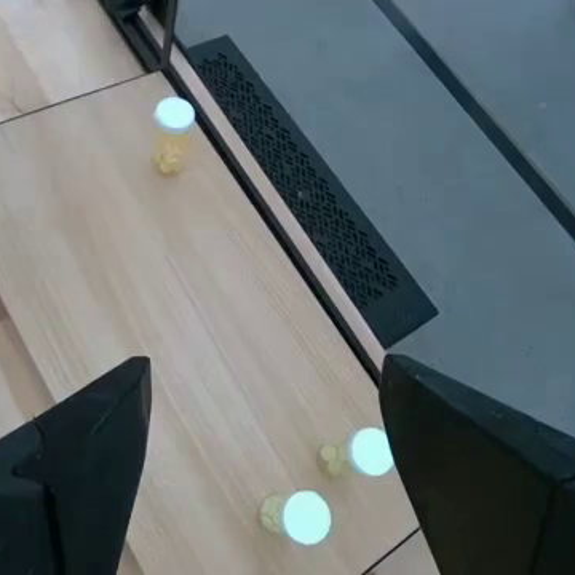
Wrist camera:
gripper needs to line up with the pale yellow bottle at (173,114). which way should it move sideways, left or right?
Left
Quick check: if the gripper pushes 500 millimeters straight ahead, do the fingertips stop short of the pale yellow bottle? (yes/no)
No
